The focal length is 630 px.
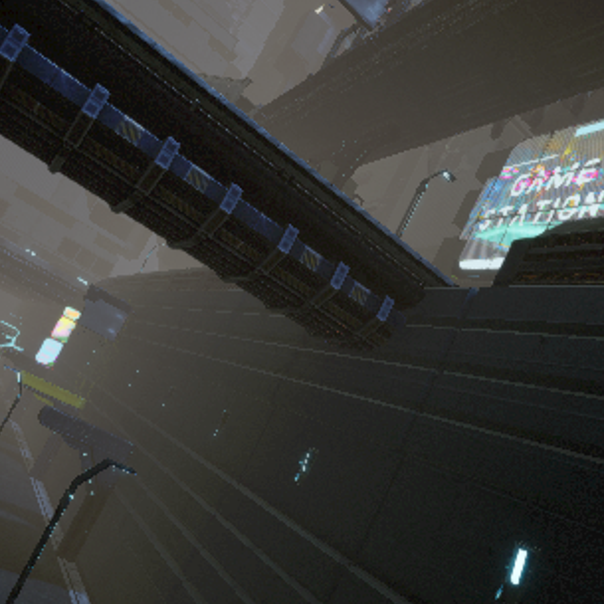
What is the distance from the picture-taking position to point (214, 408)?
814 inches

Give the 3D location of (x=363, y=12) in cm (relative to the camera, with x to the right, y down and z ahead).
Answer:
(262, -1169, 2782)

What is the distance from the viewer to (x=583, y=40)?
21.2 m

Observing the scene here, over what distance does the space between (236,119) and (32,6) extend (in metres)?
3.43

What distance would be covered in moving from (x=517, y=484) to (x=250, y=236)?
6735 mm

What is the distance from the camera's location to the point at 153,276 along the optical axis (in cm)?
4055

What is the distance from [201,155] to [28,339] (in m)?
68.8

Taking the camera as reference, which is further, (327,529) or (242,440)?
(242,440)

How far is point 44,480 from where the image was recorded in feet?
114

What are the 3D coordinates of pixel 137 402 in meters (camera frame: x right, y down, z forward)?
(-7.20, 4.58, 27.99)

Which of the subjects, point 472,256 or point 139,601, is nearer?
point 139,601

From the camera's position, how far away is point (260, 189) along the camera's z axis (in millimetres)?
12301

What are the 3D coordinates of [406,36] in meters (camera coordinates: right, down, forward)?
(4.14, -10.08, 25.95)

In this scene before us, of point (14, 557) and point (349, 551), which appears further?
point (14, 557)

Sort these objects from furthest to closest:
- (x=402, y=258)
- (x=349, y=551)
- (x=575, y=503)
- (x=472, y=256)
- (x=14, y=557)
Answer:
1. (x=472, y=256)
2. (x=14, y=557)
3. (x=402, y=258)
4. (x=349, y=551)
5. (x=575, y=503)

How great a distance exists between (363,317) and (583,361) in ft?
17.2

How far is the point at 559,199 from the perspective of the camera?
28.8 meters

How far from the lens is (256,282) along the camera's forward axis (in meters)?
13.6

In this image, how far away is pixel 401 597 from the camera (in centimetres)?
1017

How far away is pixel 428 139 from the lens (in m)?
30.6

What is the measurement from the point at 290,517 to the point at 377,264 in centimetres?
616

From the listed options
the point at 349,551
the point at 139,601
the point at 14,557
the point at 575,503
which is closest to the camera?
the point at 575,503

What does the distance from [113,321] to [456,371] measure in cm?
2671
